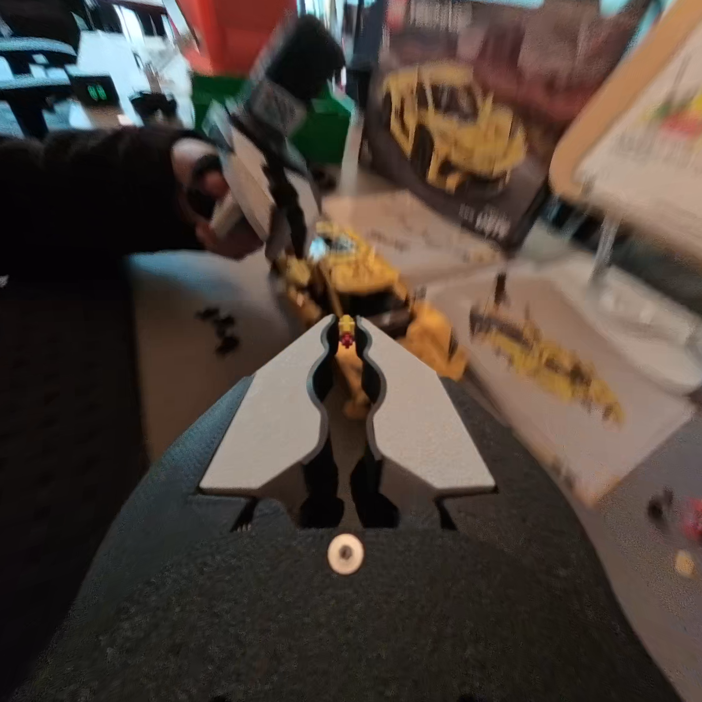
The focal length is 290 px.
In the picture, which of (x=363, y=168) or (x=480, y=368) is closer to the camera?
(x=480, y=368)

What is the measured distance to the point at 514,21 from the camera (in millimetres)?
367

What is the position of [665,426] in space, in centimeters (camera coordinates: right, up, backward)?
(30.8, -7.4, -28.9)

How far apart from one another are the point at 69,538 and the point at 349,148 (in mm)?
825

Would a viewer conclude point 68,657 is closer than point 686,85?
Yes

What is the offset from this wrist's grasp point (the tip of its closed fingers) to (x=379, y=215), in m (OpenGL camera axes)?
(0.049, 0.216, -0.348)

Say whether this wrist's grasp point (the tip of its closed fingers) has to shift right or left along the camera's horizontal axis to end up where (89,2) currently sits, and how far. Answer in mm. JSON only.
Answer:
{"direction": "left", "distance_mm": 1847}

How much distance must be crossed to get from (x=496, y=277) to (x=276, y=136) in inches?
11.80

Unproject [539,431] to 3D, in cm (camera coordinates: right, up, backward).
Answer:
(17.1, -7.4, -26.9)

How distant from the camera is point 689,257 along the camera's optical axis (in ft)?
0.894

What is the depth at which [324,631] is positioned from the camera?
0.041 meters

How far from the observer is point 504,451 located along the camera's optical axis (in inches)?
2.80

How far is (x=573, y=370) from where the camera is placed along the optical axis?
32.0 centimetres

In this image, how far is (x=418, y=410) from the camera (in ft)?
0.272

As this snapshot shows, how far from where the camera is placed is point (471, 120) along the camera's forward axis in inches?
17.40

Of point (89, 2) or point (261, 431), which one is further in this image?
point (89, 2)

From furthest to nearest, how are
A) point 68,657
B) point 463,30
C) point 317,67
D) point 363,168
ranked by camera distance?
1. point 363,168
2. point 463,30
3. point 317,67
4. point 68,657

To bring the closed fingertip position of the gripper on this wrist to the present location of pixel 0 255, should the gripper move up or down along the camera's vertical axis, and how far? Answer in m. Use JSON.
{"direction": "up", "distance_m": 0.074}

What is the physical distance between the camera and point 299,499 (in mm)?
72

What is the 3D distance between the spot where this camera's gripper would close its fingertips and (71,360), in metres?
0.244

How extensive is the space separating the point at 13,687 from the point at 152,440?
0.410ft

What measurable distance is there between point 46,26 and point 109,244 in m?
3.010

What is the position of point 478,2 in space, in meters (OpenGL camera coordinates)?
(0.168, 0.459, -0.388)

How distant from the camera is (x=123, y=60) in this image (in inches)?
39.84

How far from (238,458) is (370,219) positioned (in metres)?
0.484

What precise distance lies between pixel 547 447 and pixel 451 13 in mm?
581

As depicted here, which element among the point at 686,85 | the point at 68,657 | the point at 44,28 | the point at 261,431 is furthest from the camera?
the point at 44,28
